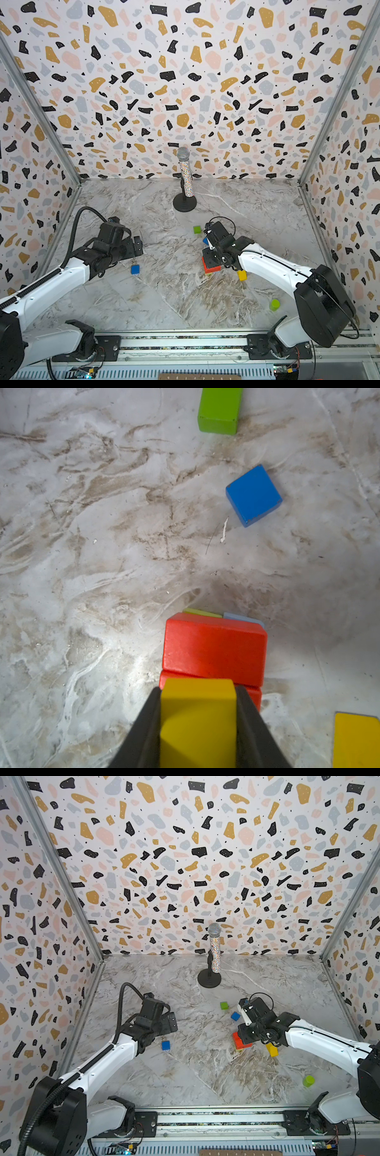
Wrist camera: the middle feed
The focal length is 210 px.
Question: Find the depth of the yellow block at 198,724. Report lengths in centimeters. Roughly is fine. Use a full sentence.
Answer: Looking through the camera, the yellow block at 198,724 is about 9 cm away.

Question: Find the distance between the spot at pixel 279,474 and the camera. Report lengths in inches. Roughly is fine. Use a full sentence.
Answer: From where the picture was taken, the spot at pixel 279,474 is about 6 in away.

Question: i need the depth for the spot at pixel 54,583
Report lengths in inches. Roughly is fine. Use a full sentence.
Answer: The camera sees the spot at pixel 54,583 at a depth of 8 in.

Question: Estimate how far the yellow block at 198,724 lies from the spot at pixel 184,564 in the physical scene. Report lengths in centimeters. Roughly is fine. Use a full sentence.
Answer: The actual distance between the spot at pixel 184,564 and the yellow block at 198,724 is close to 11 cm.

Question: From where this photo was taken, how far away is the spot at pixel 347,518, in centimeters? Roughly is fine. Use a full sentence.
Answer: In this image, the depth of the spot at pixel 347,518 is roughly 15 cm.

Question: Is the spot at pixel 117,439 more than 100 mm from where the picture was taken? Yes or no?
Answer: yes

